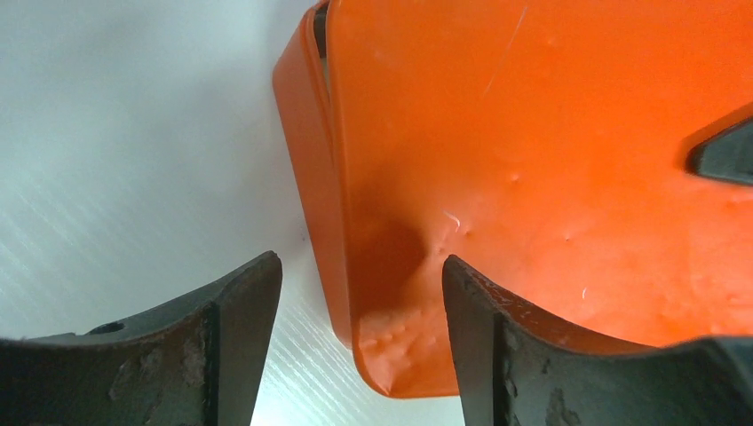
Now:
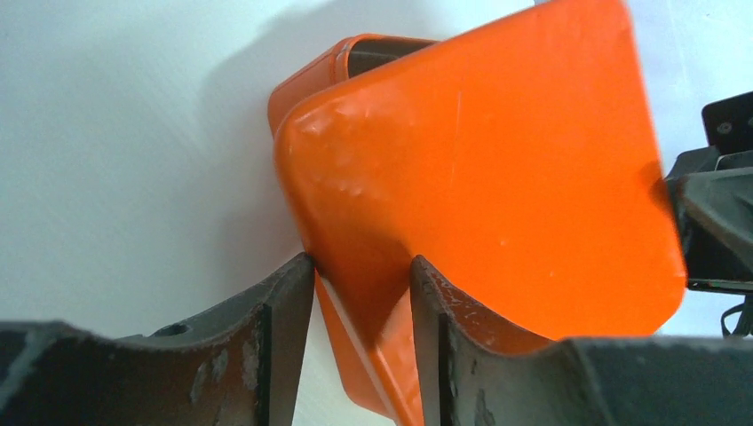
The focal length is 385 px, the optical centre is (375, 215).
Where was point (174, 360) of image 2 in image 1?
on the gripper
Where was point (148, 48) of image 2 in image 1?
[206, 29]
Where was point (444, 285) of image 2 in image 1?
on the gripper
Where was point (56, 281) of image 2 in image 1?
[142, 195]
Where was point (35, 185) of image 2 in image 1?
[130, 128]
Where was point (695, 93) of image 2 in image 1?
out of view
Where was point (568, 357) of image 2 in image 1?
on the gripper
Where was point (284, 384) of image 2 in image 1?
on the gripper
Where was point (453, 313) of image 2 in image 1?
on the gripper
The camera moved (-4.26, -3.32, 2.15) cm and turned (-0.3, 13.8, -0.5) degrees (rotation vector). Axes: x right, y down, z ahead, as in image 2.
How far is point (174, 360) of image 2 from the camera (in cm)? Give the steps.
Same point in image 1: it moves with the camera, so can't triangulate
Estimated depth ≈ 4.7 cm
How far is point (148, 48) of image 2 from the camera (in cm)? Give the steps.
Same point in image 1: (206, 29)
Lens distortion: small
Corrected for the turn = (206, 29) rotated by (0.3, -13.8, 0.5) degrees = (81, -5)
Disparity in x = 81 − 148 = -67 px
Pixels from centre = 81 − 375 = -294 px
Depth = (focal length × move right − pixels from centre × move ahead) ÷ disparity = (385 × (-4.26) − (-294) × 2.15) ÷ (-67) = (-1640.1 − (-632.1)) ÷ (-67) = -1008 ÷ (-67) = 15.0 cm
